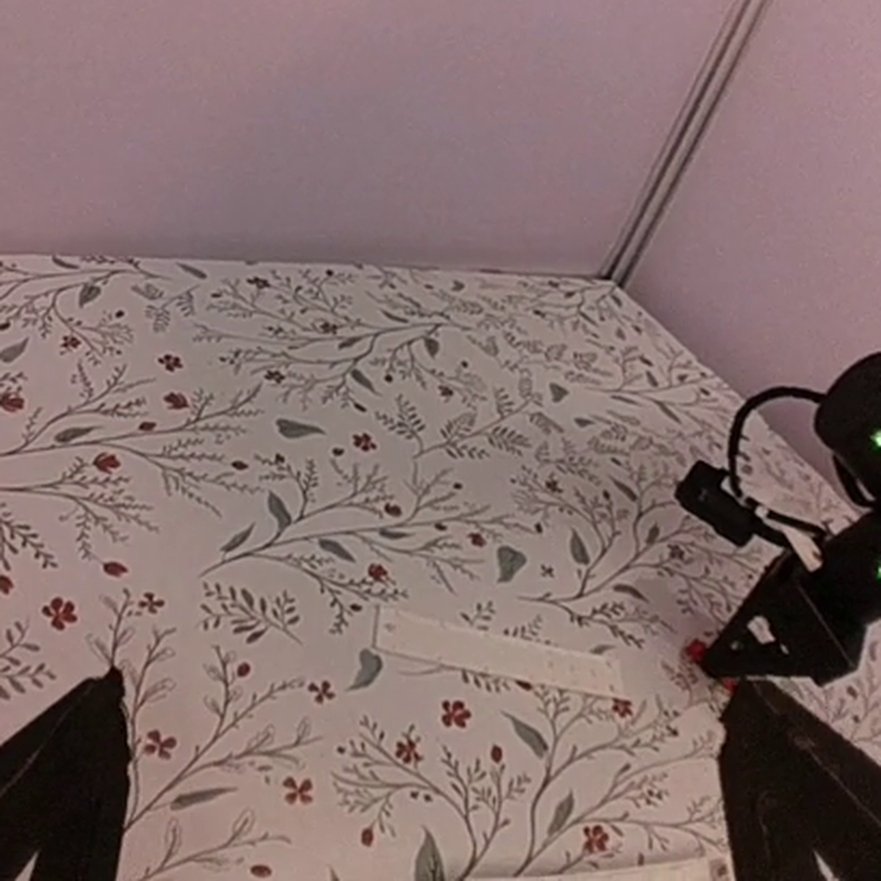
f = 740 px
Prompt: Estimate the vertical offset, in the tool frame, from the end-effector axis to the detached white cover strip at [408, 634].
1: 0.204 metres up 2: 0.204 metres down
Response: 2

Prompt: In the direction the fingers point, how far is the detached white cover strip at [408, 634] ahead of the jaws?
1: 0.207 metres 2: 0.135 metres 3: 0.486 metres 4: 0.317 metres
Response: 1

